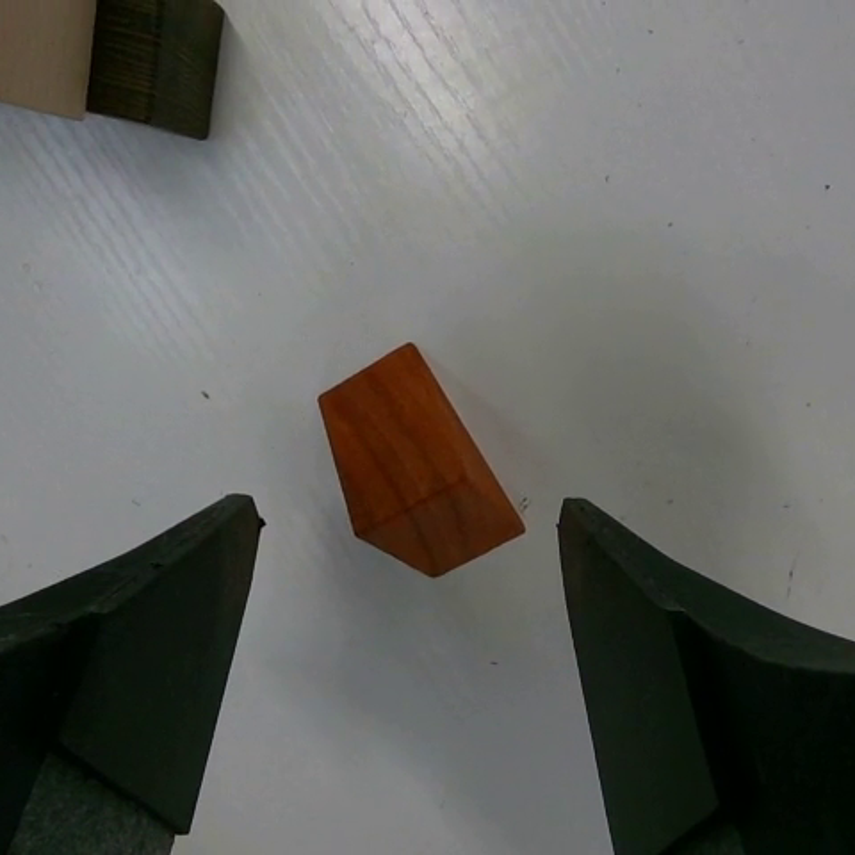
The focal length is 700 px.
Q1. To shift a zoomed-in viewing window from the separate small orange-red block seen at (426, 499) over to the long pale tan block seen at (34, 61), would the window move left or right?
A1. left

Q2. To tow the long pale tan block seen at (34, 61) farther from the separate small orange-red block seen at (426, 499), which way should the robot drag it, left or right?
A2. left

